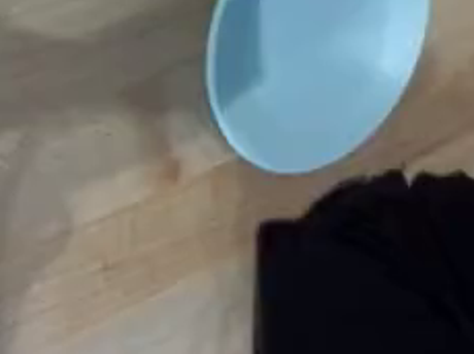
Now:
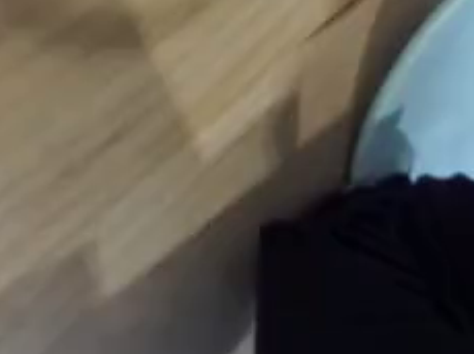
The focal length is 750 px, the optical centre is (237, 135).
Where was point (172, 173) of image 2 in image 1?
out of view
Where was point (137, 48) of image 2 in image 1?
out of view
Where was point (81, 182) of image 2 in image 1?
out of view
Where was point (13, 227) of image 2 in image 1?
out of view
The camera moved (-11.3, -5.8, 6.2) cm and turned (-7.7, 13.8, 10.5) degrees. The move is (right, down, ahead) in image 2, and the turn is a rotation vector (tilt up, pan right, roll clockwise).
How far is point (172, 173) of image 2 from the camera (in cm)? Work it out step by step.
In image 1: out of view, so can't triangulate
Estimated depth ≈ 12.9 cm
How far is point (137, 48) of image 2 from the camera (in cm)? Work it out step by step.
In image 1: out of view, so can't triangulate
Estimated depth ≈ 11.1 cm
